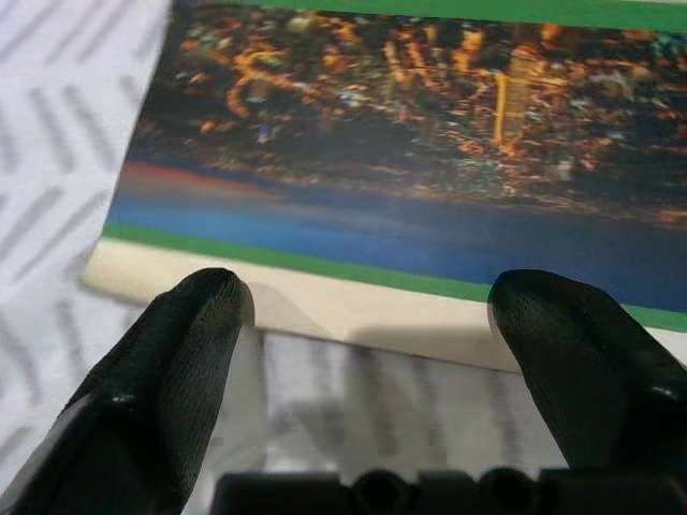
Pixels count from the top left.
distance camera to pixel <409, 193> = 4.5 inches
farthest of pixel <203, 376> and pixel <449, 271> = pixel <449, 271>
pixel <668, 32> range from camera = 5.0 inches
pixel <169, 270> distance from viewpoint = 4.7 inches
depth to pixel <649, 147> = 4.5 inches
